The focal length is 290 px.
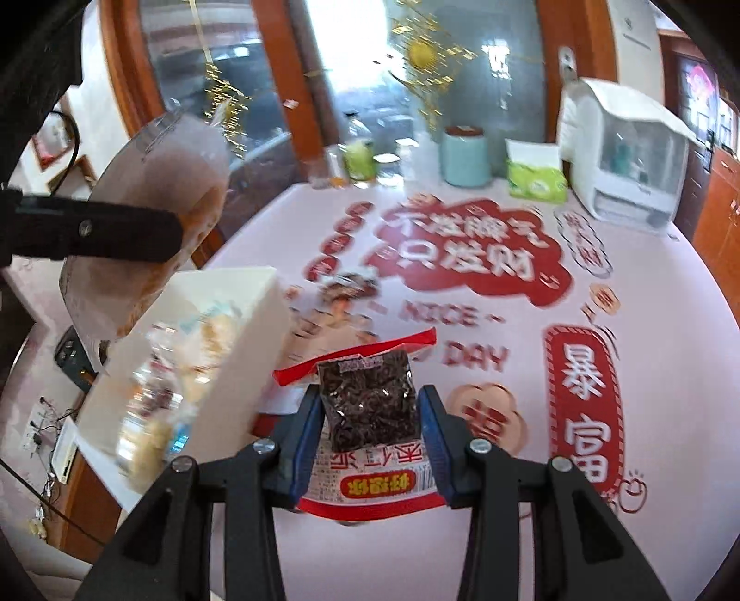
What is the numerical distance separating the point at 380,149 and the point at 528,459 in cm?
73.8

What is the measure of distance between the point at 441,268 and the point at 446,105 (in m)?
0.46

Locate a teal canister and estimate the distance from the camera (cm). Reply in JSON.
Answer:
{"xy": [465, 157], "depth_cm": 50.7}

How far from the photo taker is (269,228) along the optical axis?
0.59 m

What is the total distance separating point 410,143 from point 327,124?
251 millimetres

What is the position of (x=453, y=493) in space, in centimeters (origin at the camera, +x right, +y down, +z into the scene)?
(2.2, 4.7, 6.3)

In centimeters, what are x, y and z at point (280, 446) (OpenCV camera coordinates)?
(-2.9, 4.0, 7.9)

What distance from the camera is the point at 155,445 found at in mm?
230

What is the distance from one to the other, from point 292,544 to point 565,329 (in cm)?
37.2

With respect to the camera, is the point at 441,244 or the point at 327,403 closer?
the point at 327,403

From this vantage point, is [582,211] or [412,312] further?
[582,211]

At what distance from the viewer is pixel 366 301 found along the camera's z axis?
37.4 centimetres

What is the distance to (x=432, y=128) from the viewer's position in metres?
0.57

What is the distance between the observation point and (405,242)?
17.76 inches

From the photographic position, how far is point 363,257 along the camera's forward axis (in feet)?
1.46

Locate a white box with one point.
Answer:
(241, 324)

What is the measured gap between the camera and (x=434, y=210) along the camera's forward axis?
0.51 metres

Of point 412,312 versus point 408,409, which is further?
point 412,312

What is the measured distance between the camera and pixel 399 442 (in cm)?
11.0

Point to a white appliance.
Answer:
(625, 167)

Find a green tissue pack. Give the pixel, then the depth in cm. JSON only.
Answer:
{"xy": [537, 180], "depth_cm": 46.0}
